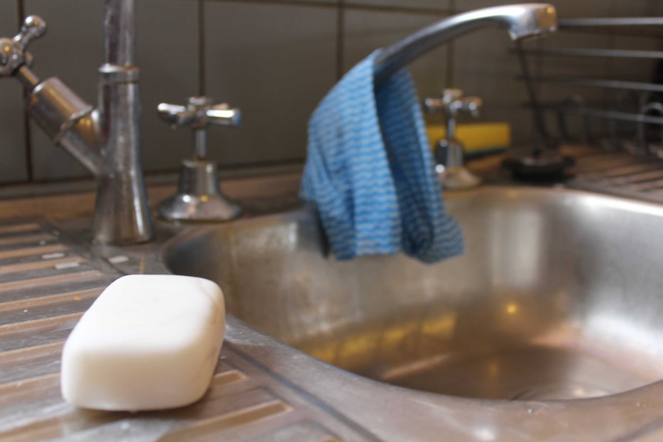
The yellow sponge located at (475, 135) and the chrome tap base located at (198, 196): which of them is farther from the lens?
The yellow sponge sits farther back.
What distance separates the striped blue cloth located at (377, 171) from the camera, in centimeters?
About 81.0 cm.
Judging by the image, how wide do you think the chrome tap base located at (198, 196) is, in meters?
About 0.059 m, judging by the image.
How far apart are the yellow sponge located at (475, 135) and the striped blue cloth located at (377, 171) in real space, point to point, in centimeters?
Roughly 22.6 cm in a straight line.
